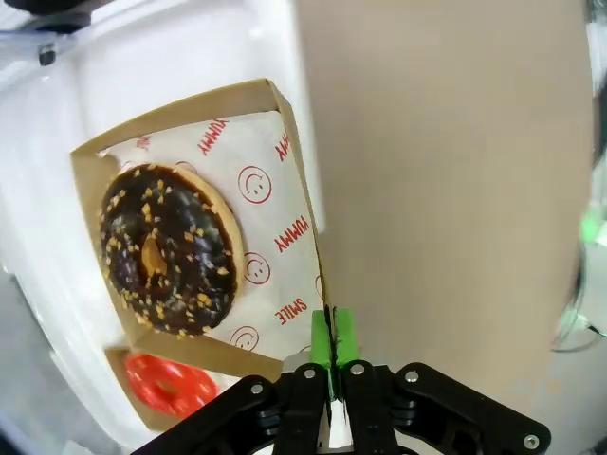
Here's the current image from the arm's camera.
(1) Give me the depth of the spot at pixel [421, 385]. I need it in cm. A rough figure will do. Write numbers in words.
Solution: nine centimetres
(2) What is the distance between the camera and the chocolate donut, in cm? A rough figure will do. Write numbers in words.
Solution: fifteen centimetres
